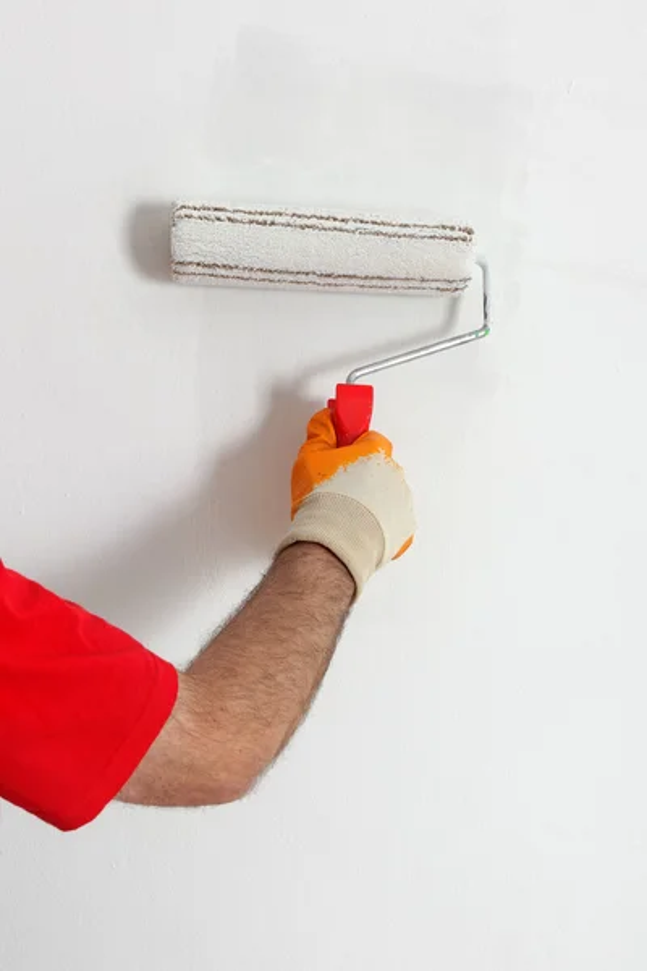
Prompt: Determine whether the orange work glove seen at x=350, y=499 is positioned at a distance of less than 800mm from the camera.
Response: nope

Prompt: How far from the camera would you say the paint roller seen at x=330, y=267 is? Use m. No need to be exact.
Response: Approximately 1.24m.

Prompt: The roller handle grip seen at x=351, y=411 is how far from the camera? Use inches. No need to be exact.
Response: 50in or so.

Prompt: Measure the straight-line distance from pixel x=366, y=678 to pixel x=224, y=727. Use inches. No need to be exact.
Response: Somewhere around 12in.

